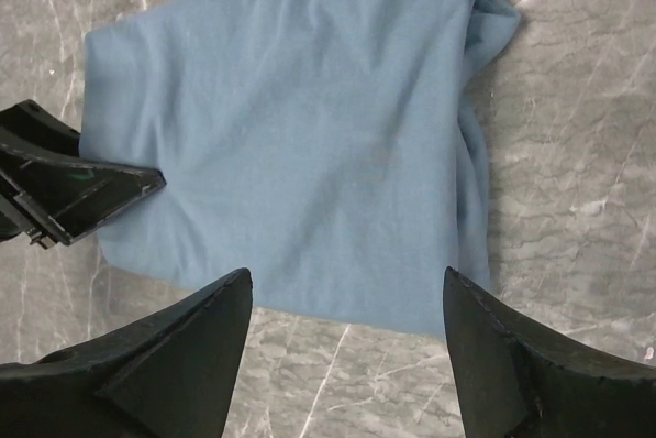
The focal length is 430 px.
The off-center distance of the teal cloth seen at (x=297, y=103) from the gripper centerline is 3 centimeters to the left.
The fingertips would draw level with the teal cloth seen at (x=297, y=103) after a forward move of 15 centimeters.
